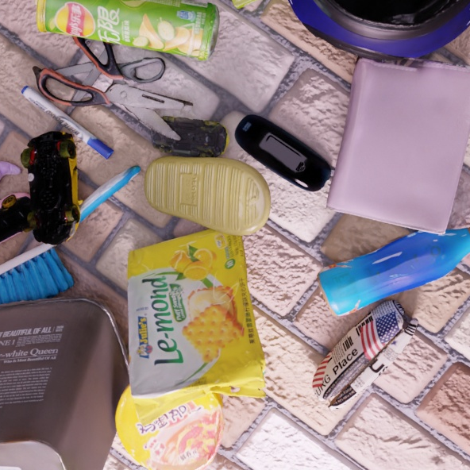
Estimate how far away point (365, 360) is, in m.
0.891
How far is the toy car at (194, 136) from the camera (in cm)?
94.2
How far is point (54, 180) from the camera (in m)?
0.934
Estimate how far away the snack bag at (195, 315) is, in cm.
88.8
